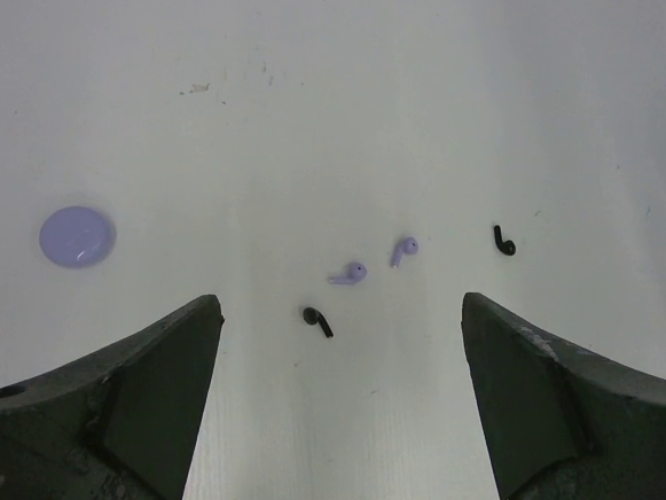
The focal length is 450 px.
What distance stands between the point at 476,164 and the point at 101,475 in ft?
1.422

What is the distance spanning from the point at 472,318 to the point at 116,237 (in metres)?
0.321

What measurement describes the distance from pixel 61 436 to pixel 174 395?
4.4 cm

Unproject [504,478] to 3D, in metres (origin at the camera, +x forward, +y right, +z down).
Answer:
(0.111, 0.043, 0.057)

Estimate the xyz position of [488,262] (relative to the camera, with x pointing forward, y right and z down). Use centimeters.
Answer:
(42.1, 14.8, 1.1)

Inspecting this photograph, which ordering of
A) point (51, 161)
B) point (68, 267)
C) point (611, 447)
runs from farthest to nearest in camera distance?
point (51, 161) > point (68, 267) > point (611, 447)

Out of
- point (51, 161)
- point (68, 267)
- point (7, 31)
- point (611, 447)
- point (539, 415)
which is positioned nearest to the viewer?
point (611, 447)

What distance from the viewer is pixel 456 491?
14.23 inches

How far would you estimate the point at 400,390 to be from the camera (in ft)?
1.231

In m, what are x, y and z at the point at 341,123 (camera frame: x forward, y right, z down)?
(0.435, 0.008, -0.124)

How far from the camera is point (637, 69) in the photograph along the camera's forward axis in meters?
0.527

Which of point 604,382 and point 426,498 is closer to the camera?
point 604,382

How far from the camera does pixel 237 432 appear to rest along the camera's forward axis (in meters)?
0.346

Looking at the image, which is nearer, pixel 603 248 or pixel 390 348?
pixel 390 348

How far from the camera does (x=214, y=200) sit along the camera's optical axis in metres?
0.392

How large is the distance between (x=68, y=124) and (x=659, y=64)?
0.662 meters

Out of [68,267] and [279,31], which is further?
[279,31]

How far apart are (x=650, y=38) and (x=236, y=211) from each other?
56.1cm

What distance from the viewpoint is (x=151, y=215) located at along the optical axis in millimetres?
379

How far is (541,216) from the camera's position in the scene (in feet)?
1.462

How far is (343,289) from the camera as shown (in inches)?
15.34

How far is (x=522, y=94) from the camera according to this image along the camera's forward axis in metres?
0.485

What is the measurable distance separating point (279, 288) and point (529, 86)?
1.176 ft
